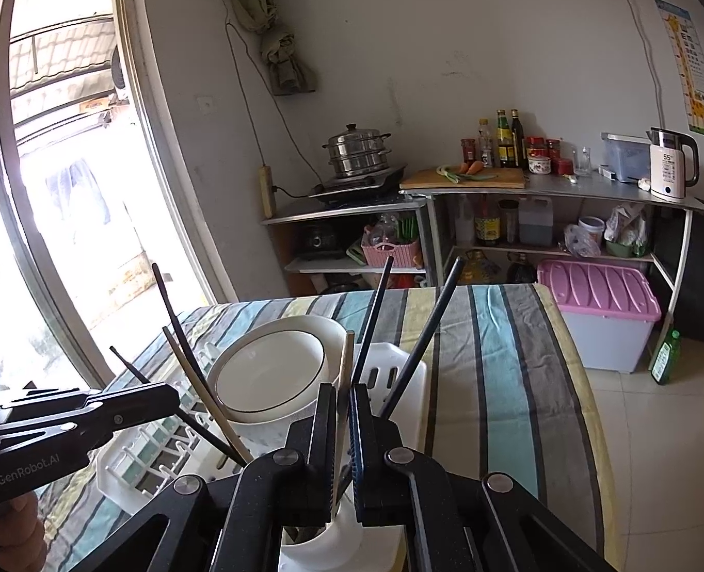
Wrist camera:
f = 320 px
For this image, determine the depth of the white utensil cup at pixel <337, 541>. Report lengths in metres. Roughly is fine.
0.15
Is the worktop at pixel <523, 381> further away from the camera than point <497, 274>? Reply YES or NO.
NO
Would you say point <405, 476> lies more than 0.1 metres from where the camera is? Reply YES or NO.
NO
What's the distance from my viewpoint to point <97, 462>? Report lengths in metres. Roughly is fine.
0.27
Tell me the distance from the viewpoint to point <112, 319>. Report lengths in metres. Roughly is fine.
2.84
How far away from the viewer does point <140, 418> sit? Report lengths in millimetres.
123
